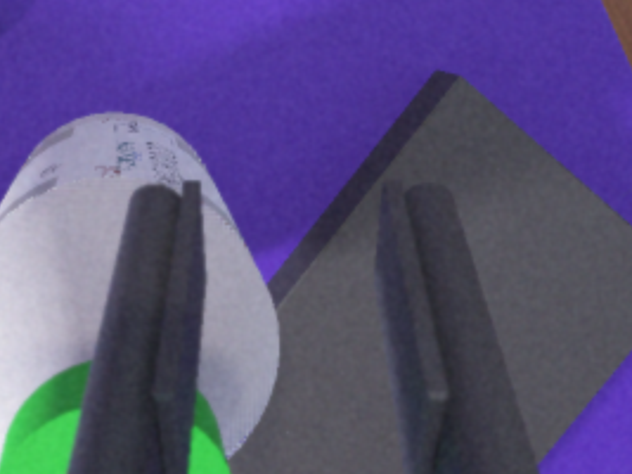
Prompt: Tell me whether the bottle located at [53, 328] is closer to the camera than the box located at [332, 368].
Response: yes

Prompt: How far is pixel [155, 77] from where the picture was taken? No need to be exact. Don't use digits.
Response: twenty-three centimetres

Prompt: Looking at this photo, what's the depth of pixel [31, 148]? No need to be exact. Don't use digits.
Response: twenty-three centimetres

